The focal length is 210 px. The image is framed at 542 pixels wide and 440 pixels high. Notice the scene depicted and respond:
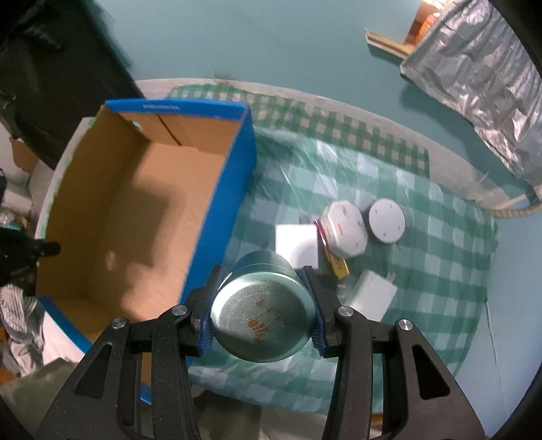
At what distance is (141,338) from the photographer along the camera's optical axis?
0.204ft

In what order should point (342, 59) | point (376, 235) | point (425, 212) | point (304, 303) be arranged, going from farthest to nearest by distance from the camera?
point (342, 59) > point (425, 212) > point (376, 235) > point (304, 303)

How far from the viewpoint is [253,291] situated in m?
0.081

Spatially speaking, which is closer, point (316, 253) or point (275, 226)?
point (316, 253)

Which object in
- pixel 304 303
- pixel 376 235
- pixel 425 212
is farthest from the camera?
pixel 425 212

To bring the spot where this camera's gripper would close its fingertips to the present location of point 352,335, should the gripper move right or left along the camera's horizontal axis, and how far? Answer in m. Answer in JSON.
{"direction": "right", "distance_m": 0.031}

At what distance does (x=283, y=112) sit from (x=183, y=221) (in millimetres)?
573

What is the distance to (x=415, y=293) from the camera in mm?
223

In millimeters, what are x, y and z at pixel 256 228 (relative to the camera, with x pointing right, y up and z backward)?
(-7, -12, -260)

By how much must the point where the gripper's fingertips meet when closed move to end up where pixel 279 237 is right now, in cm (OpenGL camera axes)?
(1.7, 1.6, -10.0)

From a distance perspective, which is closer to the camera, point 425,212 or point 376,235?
point 376,235

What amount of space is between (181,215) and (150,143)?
0.492ft

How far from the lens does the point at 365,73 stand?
1.524 ft

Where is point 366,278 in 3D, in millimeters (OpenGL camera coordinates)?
(120, -68, -214)

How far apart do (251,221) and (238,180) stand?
0.209 feet

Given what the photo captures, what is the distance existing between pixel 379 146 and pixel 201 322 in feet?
2.555

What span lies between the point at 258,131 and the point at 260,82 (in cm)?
52.8

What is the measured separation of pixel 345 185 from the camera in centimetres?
26.6

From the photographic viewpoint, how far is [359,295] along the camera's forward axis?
20.8 centimetres

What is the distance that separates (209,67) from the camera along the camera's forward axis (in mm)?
628

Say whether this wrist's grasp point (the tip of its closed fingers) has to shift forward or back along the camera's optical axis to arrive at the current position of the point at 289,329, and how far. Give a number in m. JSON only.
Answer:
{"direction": "back", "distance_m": 0.050}

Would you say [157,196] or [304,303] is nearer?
[304,303]

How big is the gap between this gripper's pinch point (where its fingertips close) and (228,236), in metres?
0.120

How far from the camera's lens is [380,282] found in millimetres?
208

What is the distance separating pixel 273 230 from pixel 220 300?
0.594ft

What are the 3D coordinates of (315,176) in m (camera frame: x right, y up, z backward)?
(0.071, 0.057, -0.271)

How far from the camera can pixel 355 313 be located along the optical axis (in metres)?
0.073
